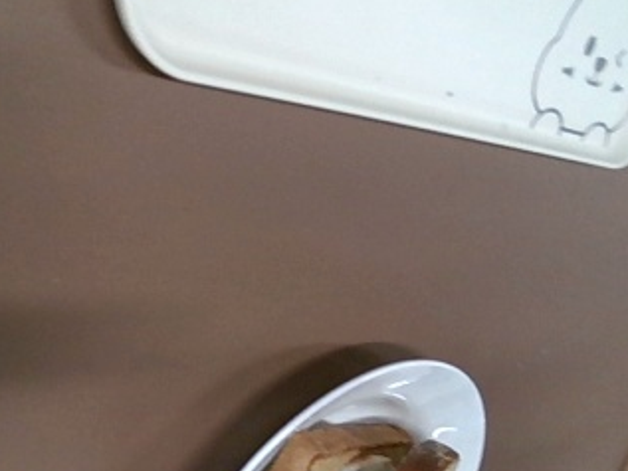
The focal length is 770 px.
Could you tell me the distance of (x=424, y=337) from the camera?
0.441 metres

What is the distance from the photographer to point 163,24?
0.258m

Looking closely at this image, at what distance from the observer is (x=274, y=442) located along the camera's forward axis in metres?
0.335

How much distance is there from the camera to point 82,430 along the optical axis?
299mm

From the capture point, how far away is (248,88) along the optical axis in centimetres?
28.9

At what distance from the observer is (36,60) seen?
9.24 inches

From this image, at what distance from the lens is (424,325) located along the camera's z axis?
0.437 metres

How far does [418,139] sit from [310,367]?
0.122m

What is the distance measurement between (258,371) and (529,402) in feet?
0.936

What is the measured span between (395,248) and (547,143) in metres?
0.113

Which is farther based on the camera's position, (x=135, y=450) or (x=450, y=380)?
(x=450, y=380)

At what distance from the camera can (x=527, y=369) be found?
54.6 cm

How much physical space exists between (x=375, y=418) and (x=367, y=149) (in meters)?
0.152

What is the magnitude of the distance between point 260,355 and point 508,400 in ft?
0.837

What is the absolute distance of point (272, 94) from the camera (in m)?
0.298

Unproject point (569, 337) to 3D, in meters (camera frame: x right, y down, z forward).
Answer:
(0.181, 0.074, 0.569)

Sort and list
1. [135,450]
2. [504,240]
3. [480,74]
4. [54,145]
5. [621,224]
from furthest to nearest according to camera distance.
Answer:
1. [621,224]
2. [504,240]
3. [480,74]
4. [135,450]
5. [54,145]

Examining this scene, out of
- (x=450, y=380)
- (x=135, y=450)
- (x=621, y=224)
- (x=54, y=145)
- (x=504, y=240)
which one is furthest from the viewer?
(x=621, y=224)

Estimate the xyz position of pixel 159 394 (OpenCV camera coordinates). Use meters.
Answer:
(-0.066, 0.068, 0.321)

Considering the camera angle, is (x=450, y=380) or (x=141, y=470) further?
(x=450, y=380)

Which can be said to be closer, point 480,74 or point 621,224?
point 480,74

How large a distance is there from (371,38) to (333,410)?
170 mm

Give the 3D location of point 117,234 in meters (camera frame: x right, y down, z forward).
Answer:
(-0.072, 0.000, 0.277)
